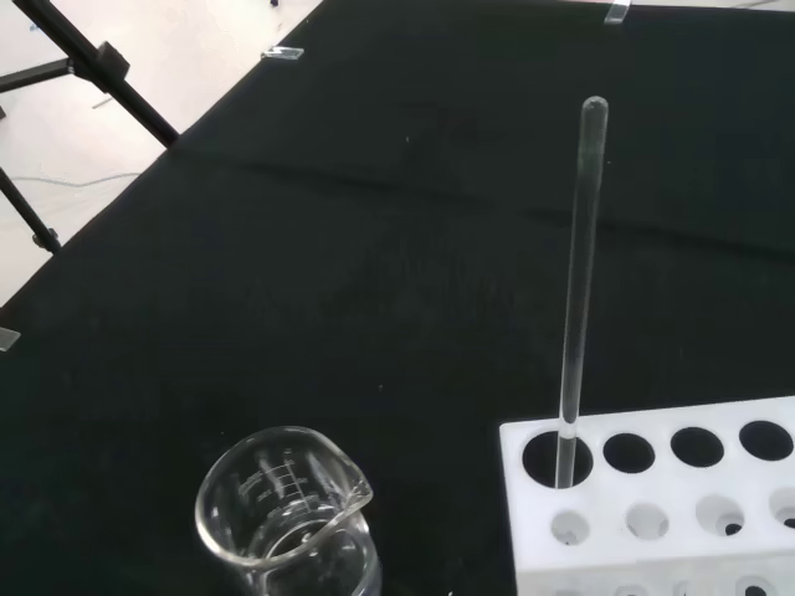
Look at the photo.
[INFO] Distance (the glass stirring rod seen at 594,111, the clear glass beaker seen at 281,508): 25.7 centimetres.
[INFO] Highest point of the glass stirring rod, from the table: 24.4 centimetres.
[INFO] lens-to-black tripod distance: 70.6 centimetres.
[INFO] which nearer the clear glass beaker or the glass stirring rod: The glass stirring rod.
